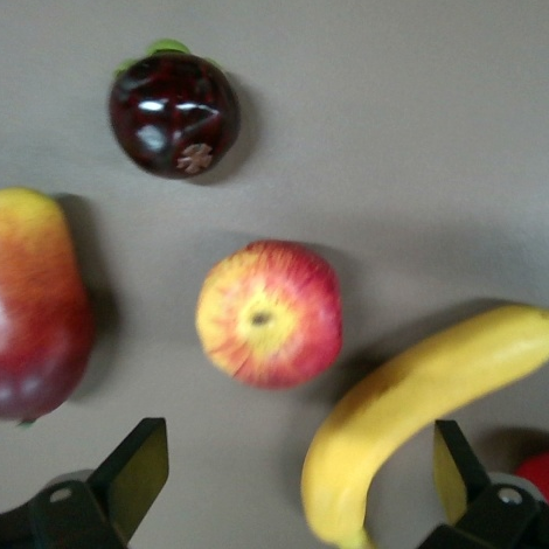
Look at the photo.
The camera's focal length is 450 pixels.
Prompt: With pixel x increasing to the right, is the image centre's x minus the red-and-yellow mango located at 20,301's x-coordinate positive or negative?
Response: positive

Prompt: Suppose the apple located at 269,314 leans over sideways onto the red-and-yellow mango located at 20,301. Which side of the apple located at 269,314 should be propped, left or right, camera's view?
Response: left

